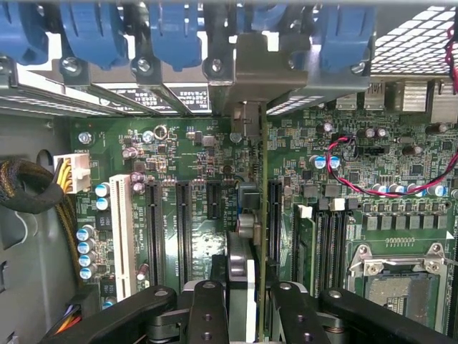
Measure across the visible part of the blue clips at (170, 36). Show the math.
True size ~ 1.1 cm
Edges: (152, 39), (196, 34)
Size in the image = sqrt((196 - 152)**2 + (39 - 34)**2) = 44 px
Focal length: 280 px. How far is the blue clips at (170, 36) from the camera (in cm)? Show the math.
Distance = focal length * true size / size in the image = 280 * 1.1 / 44 = 7.0 cm
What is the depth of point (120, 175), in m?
0.183
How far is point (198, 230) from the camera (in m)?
0.197
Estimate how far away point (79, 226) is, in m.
0.193
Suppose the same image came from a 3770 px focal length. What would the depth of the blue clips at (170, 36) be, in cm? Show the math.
Distance = focal length * true size / size in the image = 3770 * 1.1 / 44 = 94.2 cm
